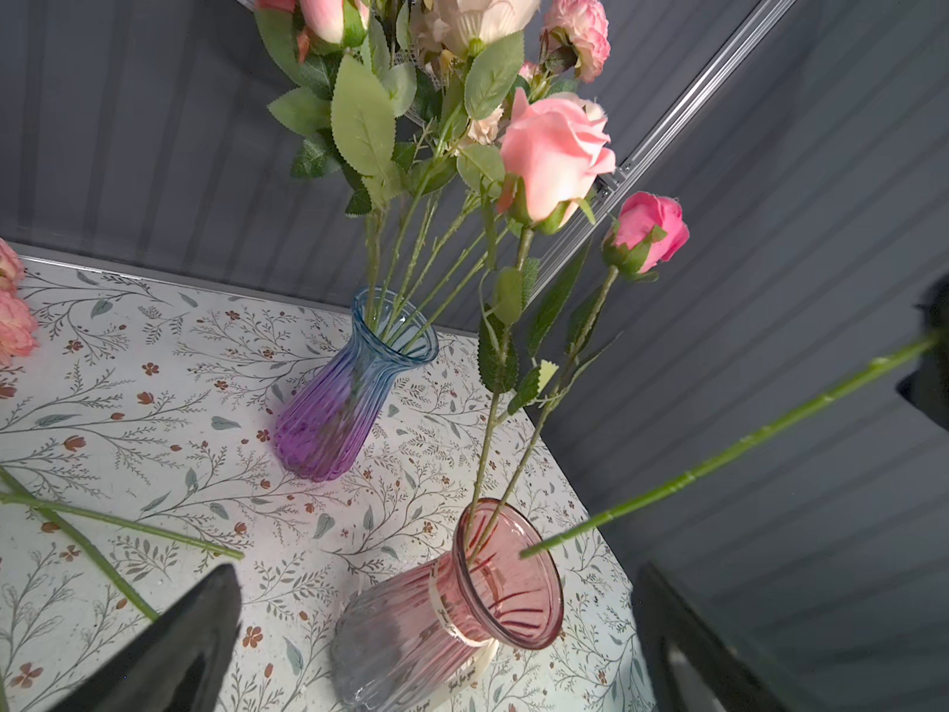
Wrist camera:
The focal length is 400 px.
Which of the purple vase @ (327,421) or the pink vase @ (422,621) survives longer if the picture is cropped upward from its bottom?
the purple vase
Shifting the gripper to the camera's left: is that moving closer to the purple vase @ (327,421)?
yes
